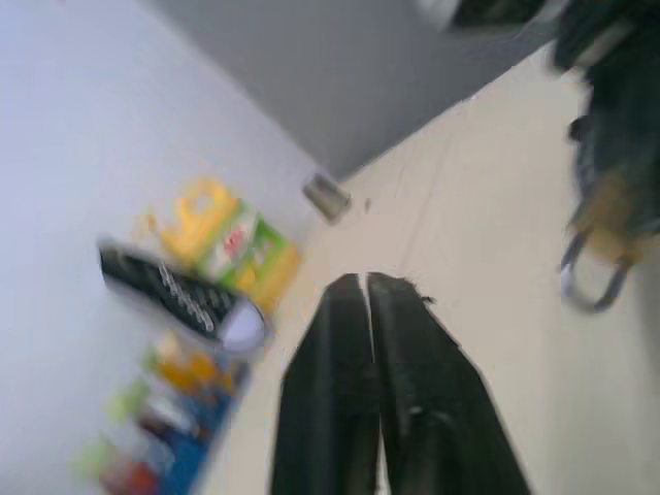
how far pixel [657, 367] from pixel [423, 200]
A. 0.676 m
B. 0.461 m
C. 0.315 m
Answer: C. 0.315 m
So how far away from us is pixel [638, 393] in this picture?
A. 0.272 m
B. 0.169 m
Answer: B. 0.169 m
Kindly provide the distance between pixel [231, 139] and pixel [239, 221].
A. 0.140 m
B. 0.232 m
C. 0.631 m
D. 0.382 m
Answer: B. 0.232 m
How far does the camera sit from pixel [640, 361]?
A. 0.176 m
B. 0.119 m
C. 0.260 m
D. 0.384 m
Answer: A. 0.176 m
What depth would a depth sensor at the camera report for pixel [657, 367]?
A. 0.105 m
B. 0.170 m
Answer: B. 0.170 m
